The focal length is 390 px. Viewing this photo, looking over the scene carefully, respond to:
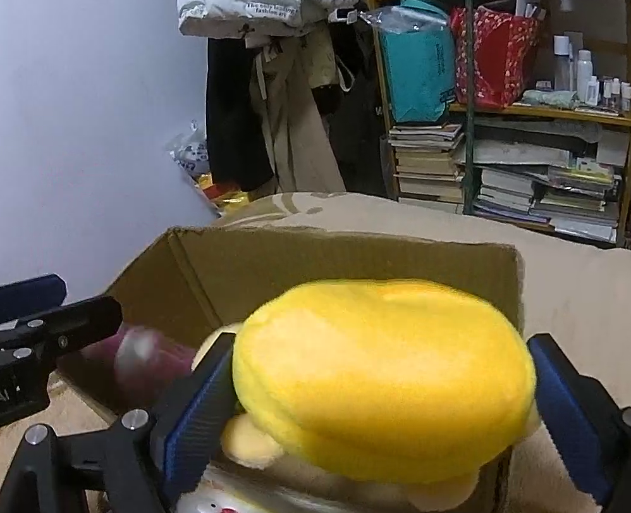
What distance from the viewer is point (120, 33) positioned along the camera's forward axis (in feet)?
3.141

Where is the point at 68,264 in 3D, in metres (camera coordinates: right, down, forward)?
(-0.788, 0.036, 1.057)

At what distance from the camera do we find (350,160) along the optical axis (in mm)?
1181

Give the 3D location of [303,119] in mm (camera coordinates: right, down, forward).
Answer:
(-42, -394, 1084)

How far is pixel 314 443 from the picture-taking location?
0.277ft

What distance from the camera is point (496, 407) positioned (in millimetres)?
79

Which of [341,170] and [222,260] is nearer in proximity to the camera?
[222,260]

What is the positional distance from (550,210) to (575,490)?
36.71 inches

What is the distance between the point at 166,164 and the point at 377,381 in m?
1.275

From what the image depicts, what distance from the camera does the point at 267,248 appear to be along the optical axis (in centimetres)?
25.7

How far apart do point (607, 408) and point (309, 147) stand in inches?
44.13

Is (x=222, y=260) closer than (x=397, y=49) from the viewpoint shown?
Yes

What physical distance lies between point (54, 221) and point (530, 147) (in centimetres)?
138.1

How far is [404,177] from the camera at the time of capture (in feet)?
3.587

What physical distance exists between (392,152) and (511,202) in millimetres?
365

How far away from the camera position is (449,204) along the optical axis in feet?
3.462

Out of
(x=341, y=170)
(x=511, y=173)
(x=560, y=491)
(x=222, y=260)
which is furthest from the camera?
(x=341, y=170)

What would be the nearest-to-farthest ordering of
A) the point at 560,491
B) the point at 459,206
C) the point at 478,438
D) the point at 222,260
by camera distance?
the point at 478,438 < the point at 560,491 < the point at 222,260 < the point at 459,206

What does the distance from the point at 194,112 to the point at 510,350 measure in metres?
1.315

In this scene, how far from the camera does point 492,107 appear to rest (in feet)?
2.753

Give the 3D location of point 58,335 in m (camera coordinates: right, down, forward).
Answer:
(-0.105, 0.033, 0.131)

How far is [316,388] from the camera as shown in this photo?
86mm

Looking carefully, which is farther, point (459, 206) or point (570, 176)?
point (459, 206)
